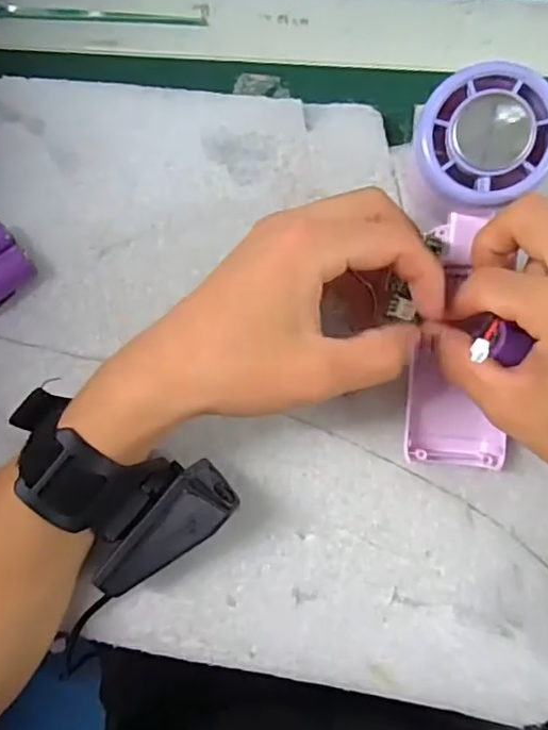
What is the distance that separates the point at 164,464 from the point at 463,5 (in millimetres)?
275

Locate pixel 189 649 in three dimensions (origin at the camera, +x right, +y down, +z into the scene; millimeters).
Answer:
(-41, 137, 290)

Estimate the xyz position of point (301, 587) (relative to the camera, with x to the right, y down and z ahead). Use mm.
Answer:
(13, 105, 286)

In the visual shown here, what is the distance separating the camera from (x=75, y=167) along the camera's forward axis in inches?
12.69

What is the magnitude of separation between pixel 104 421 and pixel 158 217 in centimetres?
12.6

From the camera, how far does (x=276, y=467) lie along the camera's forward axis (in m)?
0.293

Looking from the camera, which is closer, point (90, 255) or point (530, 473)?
point (530, 473)

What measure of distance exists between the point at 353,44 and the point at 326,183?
0.268ft

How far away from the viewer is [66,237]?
31.8cm

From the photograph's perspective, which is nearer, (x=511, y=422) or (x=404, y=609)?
(x=511, y=422)

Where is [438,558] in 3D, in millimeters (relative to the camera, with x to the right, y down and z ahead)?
(75, 89, 283)

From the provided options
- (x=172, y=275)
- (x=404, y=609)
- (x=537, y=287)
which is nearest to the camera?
(x=537, y=287)

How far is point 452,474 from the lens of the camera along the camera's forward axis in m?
0.289

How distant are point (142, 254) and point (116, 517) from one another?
134mm

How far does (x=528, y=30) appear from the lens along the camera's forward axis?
1.037 ft

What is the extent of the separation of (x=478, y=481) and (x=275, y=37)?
0.826 ft

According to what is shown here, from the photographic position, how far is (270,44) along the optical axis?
0.331 meters

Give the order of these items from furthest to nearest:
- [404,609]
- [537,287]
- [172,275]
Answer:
[172,275] > [404,609] > [537,287]

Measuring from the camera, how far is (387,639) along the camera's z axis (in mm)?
279

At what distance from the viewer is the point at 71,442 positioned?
23.6 cm

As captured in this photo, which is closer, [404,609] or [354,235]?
[354,235]

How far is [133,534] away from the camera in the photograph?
0.258 m

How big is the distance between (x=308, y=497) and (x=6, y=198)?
22.4 cm
